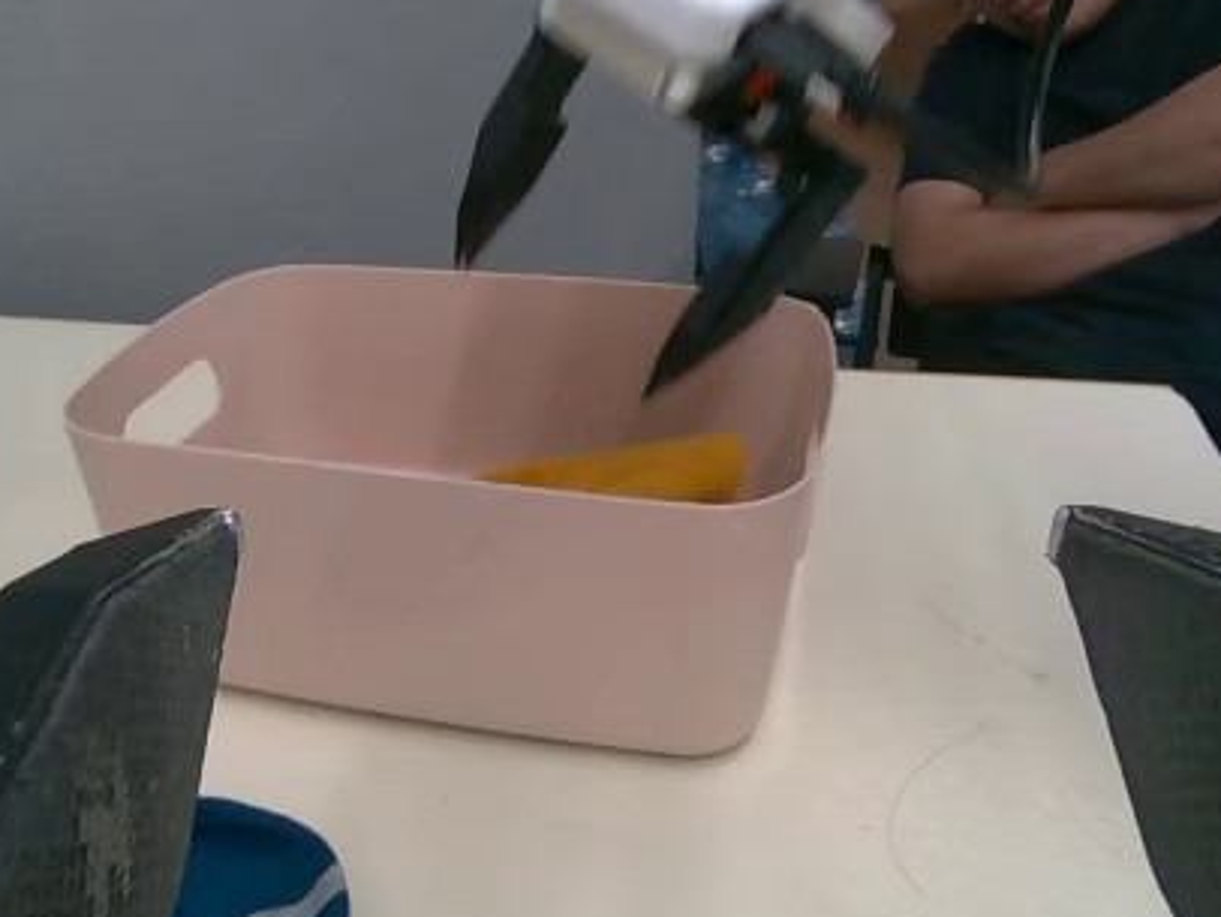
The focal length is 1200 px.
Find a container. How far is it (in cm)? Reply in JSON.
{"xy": [455, 380], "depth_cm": 48.0}
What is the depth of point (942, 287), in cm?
103.6
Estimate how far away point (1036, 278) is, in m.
0.98
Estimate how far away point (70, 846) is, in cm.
6.6
